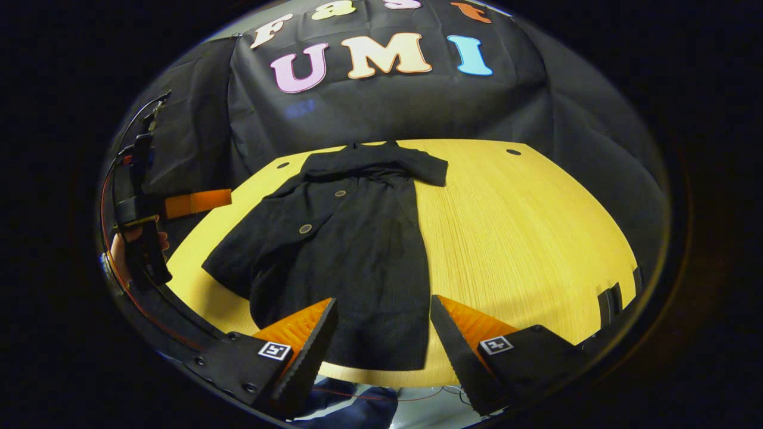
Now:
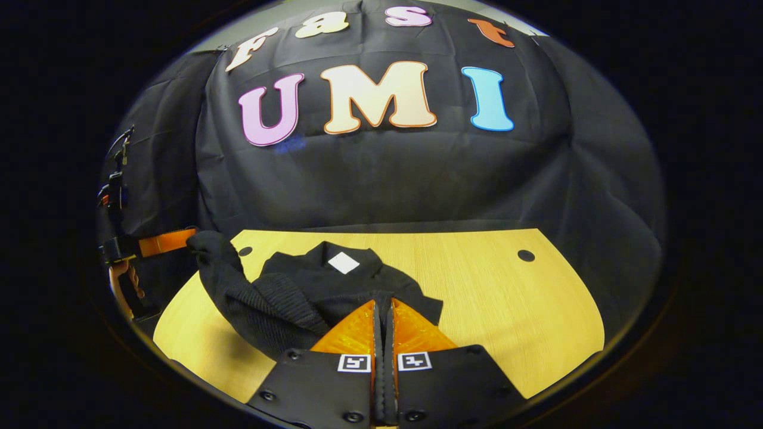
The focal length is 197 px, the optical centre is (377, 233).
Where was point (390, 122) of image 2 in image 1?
[397, 69]
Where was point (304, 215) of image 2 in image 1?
[332, 140]
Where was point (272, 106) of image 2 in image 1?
[302, 65]
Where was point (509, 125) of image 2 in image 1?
[488, 71]
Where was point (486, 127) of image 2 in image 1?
[470, 72]
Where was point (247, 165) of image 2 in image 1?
[280, 108]
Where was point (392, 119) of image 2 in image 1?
[398, 68]
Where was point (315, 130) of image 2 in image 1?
[340, 77]
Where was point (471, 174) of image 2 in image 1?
[463, 104]
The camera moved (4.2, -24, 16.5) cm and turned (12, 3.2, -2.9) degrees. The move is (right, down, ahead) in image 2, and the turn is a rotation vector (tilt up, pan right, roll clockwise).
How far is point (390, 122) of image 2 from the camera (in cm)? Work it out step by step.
Same point in image 1: (397, 69)
Lens distortion: too large to triangulate
Depth ≈ 50.1 cm
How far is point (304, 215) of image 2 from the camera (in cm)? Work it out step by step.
Same point in image 1: (332, 140)
Lens distortion: too large to triangulate
Depth ≈ 68.8 cm
